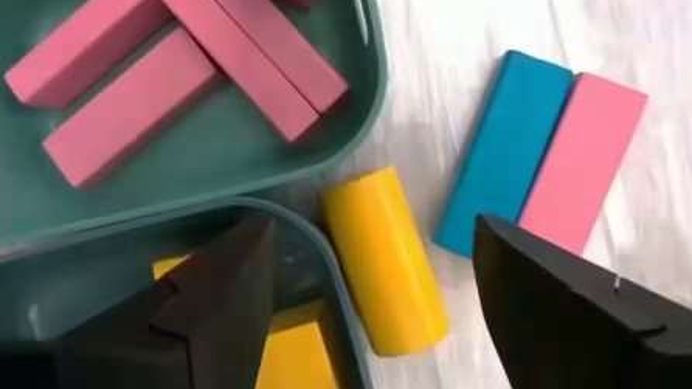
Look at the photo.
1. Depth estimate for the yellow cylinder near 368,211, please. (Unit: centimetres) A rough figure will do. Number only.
17
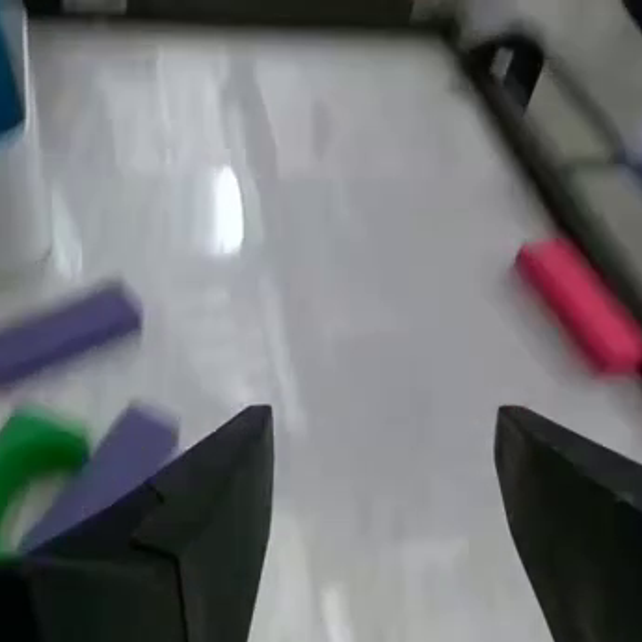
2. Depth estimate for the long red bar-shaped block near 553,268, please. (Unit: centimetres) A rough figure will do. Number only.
36
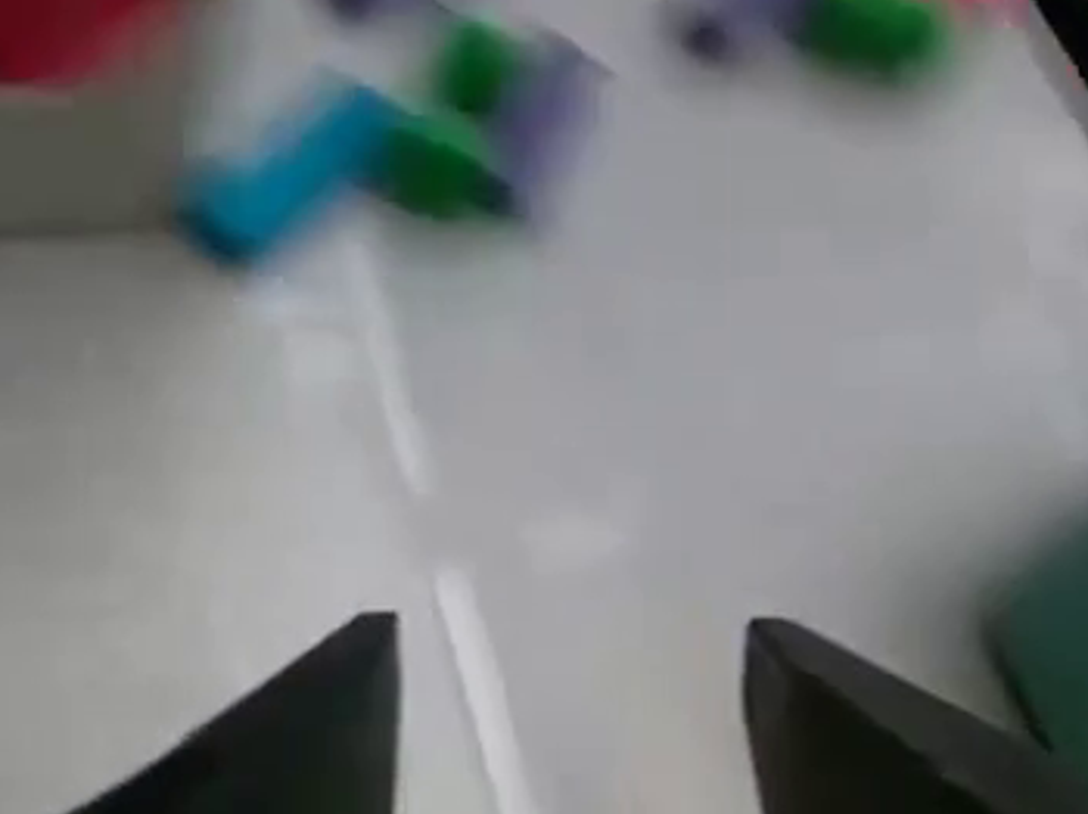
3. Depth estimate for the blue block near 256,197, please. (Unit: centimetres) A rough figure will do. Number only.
30
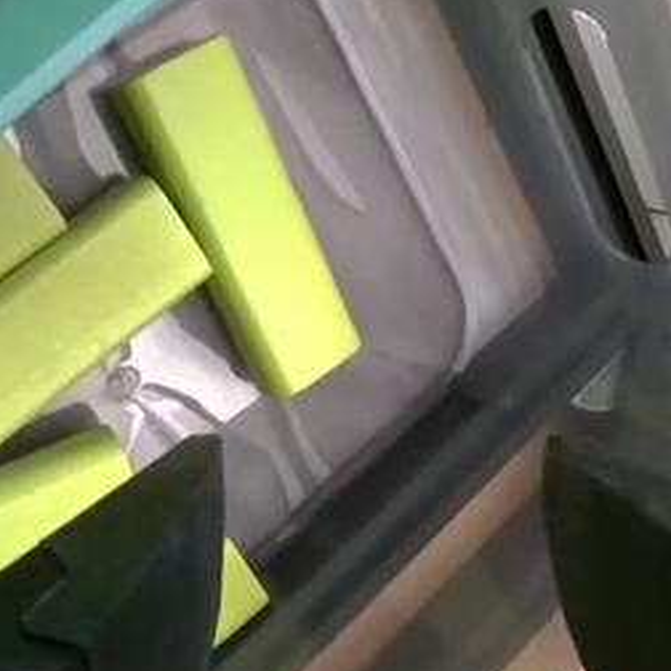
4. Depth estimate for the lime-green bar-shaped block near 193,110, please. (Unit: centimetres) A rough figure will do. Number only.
18
